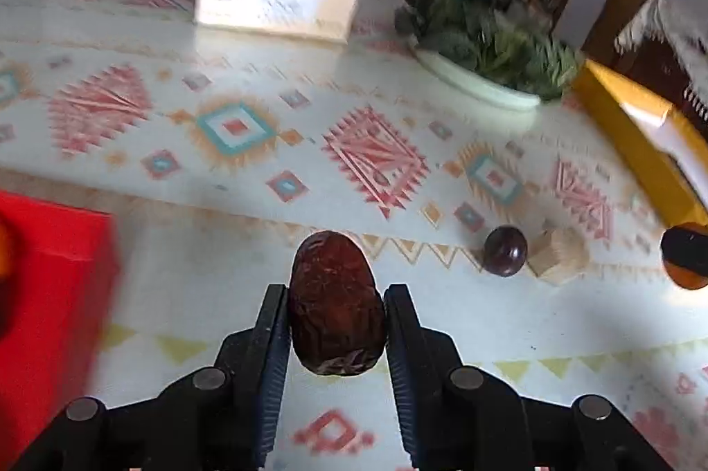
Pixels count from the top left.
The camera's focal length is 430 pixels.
Query: Taking depth into account, what's the distance between the wrinkly brown date @ (337, 317) and the dark fruit @ (506, 245)? (in centimeters) Tell me briefly.
Result: Around 14.5 centimetres, point to point.
Query: 1 centimetre: is the wrinkly brown date @ (337, 317) wider than that? True or false?
Result: true
Query: If I'm looking through this camera, how far away is the dark fruit @ (506, 245)? (in centimeters) Answer in a sentence.
Result: It's about 21.6 centimetres away.
Query: Give me the depth of the wrinkly brown date @ (337, 317). (in centimeters) Tell me briefly.
Result: 10.3 centimetres, roughly.
